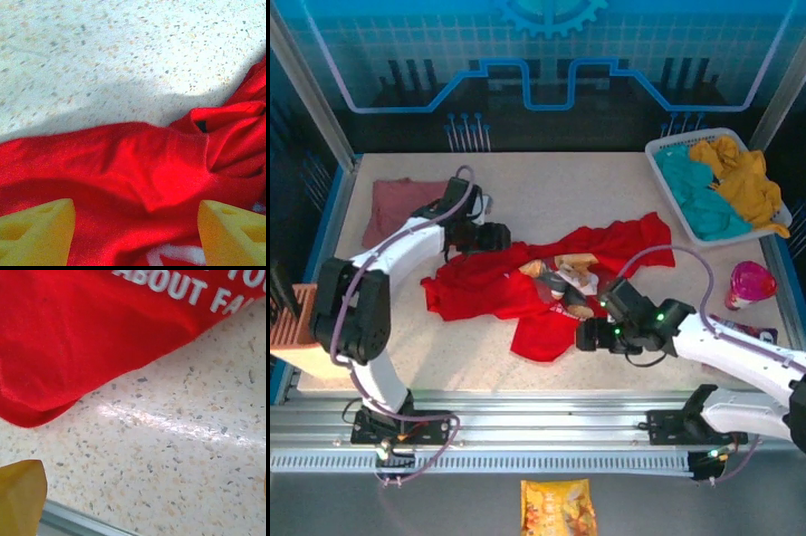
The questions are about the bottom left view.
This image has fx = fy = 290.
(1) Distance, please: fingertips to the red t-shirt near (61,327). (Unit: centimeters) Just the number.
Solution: 9.5
